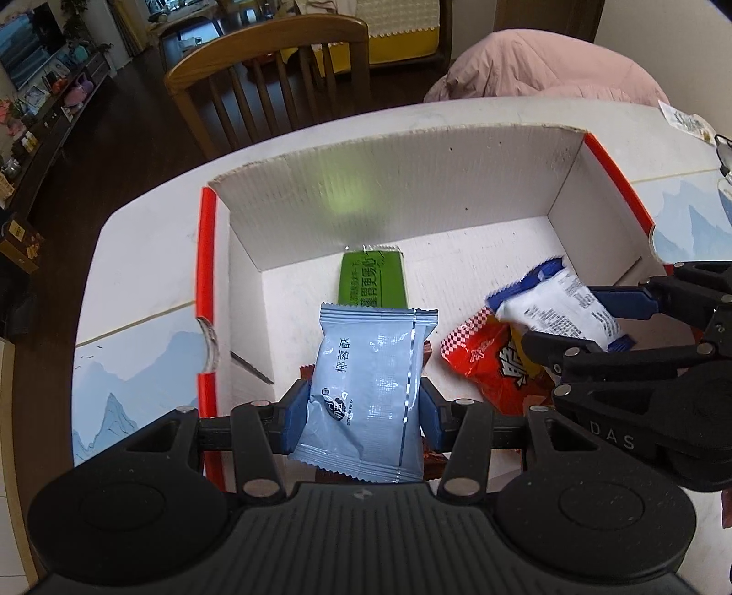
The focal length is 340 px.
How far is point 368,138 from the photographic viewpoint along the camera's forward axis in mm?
195

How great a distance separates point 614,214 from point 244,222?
0.891 feet

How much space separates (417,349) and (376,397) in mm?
28

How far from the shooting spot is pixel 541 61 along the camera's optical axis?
0.478 meters

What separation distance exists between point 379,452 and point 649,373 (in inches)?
4.40

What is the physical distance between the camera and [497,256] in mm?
278

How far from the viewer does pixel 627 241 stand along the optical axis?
0.187m

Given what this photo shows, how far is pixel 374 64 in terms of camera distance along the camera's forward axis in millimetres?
1503

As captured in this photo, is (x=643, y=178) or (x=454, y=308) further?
(x=643, y=178)

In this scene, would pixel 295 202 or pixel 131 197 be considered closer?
pixel 295 202

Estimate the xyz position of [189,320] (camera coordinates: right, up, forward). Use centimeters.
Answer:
(-15.3, -1.4, 27.5)

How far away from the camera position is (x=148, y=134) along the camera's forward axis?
5.635ft

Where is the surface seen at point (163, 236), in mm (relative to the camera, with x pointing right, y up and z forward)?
(-215, 74, 320)

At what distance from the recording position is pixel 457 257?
0.280m

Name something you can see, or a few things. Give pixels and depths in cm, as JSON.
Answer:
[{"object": "open cardboard box", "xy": [412, 183], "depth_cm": 23.4}, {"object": "pale blue snack packet", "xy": [366, 389], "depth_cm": 14.3}, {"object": "red wrappers", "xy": [494, 362], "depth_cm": 21.2}]

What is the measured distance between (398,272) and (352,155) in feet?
0.291

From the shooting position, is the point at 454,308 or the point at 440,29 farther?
the point at 440,29

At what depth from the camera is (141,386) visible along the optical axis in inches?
9.90
